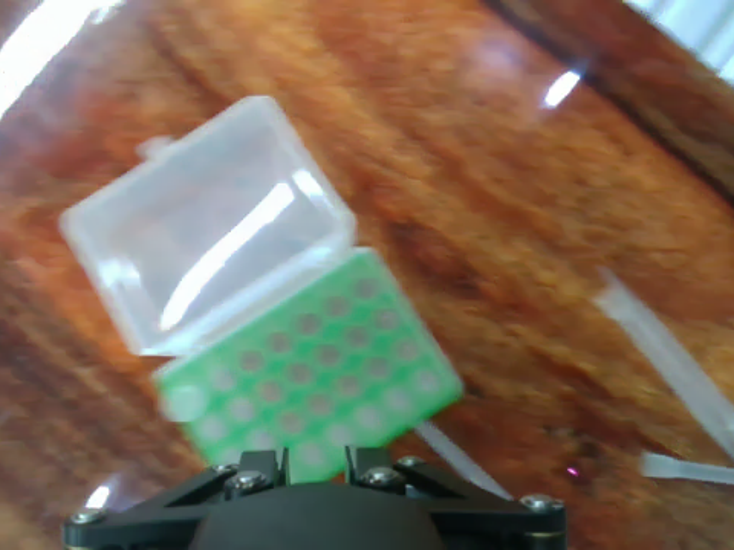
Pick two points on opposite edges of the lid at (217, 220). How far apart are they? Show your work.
True size ~ 16.9 cm
Edge pixels: (100, 296), (313, 159)
Apparent size = sqrt((313 - 100)**2 + (296 - 159)**2) = 253 px
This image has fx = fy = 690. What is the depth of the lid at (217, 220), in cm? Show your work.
Depth = focal length * true size / apparent size = 690 * 16.9 / 253 = 46.1 cm
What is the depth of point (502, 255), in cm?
46.5
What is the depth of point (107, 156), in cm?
46.5
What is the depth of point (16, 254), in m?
0.47
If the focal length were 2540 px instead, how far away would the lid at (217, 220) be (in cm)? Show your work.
Depth = focal length * true size / apparent size = 2540 * 16.9 / 253 = 169.7 cm
